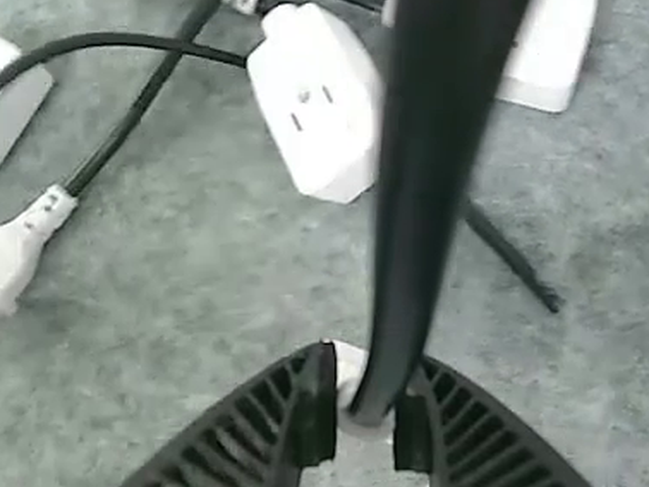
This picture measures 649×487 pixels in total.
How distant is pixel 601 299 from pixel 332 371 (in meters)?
0.106

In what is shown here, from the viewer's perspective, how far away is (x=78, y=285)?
241mm

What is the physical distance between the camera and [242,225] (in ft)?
0.762

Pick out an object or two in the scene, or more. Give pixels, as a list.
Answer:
- black cord [454, 42]

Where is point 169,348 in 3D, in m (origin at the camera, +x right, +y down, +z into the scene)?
(-0.044, 0.030, 0.230)

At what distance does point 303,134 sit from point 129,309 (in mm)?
74

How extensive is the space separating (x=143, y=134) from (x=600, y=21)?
14.2 centimetres

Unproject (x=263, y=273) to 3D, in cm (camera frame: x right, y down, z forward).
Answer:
(-1.7, 0.9, 22.8)

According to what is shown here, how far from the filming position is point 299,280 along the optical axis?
225mm

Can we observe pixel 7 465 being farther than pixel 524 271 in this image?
Yes

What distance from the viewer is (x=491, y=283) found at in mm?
212

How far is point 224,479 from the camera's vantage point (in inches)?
3.89

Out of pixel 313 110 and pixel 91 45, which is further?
pixel 91 45

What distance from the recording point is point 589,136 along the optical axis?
0.214m

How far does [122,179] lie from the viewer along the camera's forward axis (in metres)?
0.245

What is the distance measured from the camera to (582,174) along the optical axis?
21.2 cm

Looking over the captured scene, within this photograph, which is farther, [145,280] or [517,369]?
[145,280]

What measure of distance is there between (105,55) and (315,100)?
8.2cm
